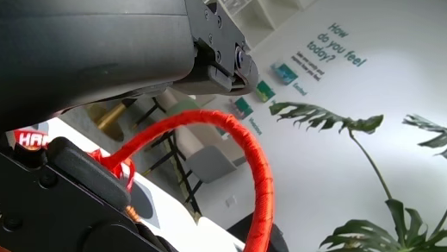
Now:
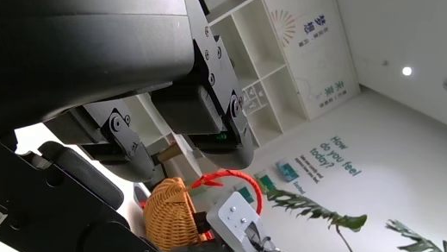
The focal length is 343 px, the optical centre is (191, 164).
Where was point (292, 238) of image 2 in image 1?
[298, 145]
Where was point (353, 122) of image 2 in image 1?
[352, 3]
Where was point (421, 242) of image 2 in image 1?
[444, 135]
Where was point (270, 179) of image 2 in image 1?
[267, 84]
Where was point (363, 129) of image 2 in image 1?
[365, 9]
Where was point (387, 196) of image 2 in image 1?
[396, 84]
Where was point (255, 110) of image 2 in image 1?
[240, 8]
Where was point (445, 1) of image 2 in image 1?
out of view
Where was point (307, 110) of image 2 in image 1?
out of view
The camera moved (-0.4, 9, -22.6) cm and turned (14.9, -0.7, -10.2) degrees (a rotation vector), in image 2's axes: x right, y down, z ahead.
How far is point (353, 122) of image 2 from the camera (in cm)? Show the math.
Match in image 1: (352, 3)
Lens distortion: small
Without the rotation = (352, 3) rotated by (-14.9, 0.7, 10.2) degrees = (362, 129)
Disparity in x = 362 − 353 = 9 px, too small to triangulate
Estimated depth ≈ 376.6 cm
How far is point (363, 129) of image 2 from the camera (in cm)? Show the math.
Match in image 1: (365, 9)
Lens distortion: small
Without the rotation = (365, 9) rotated by (-14.9, 0.7, 10.2) degrees = (374, 137)
Disparity in x = 374 − 363 = 11 px
Pixels from centre = 374 − 191 = 183 px
Depth = (focal length × move right − pixels from centre × move ahead) / disparity = (343 × (-0.4) − 183 × (-22.6)) / 11 = (-137.2 − (-4135.8)) / 11 = 3998.6 / 11 = 363.5 cm
